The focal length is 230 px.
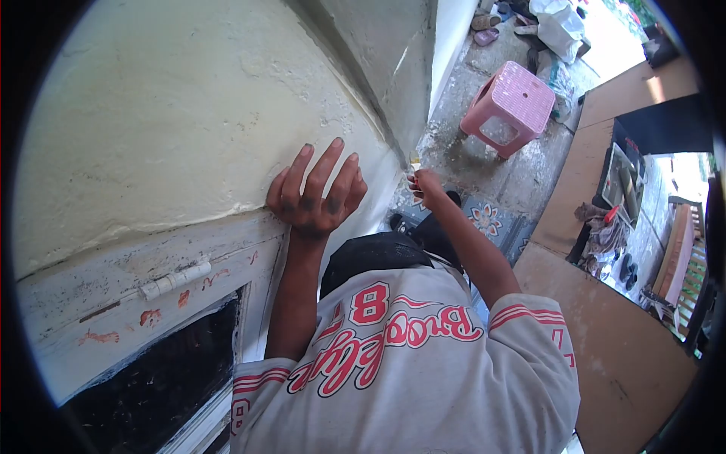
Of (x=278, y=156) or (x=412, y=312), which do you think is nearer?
(x=278, y=156)

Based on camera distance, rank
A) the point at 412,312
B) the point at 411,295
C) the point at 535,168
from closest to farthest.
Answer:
the point at 412,312
the point at 411,295
the point at 535,168

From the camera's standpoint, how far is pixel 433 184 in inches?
20.59

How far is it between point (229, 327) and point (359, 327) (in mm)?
211

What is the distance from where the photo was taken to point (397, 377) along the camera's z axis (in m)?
0.200

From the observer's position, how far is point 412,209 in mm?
1355

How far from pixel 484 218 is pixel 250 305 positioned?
1.287 m

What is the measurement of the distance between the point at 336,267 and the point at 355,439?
1.038 feet

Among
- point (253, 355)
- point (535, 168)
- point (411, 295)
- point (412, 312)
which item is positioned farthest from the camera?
point (535, 168)

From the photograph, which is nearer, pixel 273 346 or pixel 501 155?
pixel 273 346

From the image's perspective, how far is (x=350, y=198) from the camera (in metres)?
0.281

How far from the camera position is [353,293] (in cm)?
39.3

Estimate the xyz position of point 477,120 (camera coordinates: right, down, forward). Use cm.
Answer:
(54.5, -55.6, 98.5)

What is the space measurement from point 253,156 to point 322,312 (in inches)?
12.28

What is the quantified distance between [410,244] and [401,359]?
25.0cm

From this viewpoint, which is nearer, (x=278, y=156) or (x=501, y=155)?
(x=278, y=156)

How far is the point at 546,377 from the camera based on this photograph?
149mm

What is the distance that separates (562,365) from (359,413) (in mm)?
228

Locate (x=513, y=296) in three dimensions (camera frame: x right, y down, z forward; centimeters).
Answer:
(23.4, 10.7, 31.4)

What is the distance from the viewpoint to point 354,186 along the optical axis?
268 millimetres

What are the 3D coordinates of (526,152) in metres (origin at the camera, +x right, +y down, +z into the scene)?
(0.968, -0.485, 1.135)

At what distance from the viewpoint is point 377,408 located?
0.165 metres

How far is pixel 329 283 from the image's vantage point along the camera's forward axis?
42.9cm
